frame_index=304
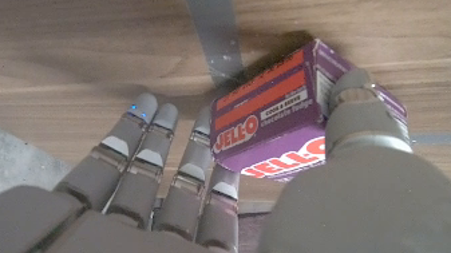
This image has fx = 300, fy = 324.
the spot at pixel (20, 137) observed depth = 0.28 m
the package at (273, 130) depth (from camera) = 0.12 m
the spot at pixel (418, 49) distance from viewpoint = 0.15 m
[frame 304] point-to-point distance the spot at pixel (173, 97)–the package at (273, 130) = 0.09 m
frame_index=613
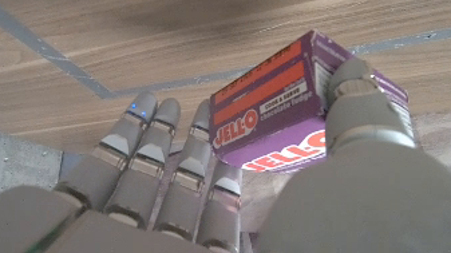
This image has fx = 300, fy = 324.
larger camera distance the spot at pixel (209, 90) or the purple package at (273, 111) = the spot at pixel (209, 90)
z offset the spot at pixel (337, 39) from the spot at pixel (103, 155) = 0.18 m
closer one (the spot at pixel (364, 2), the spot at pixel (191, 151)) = the spot at pixel (191, 151)
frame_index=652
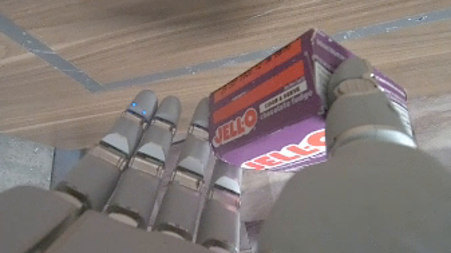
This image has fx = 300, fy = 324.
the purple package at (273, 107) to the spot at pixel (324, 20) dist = 0.19 m
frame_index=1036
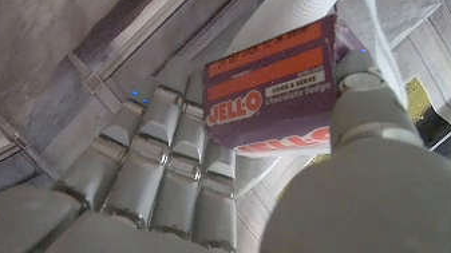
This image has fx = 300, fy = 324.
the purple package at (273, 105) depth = 0.12 m
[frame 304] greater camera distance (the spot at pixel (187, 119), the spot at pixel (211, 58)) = the spot at pixel (187, 119)
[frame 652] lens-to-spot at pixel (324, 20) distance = 0.29 m
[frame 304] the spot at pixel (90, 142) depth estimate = 0.28 m
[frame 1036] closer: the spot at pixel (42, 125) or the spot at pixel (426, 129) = the spot at pixel (42, 125)
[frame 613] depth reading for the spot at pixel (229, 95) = 0.15 m
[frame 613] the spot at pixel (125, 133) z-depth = 0.13 m
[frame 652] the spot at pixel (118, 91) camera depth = 0.36 m
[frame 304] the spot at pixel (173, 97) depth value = 0.19 m
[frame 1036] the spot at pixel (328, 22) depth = 0.12 m
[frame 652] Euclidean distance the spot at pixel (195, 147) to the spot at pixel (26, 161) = 0.50 m
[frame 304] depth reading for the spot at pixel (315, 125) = 0.11 m
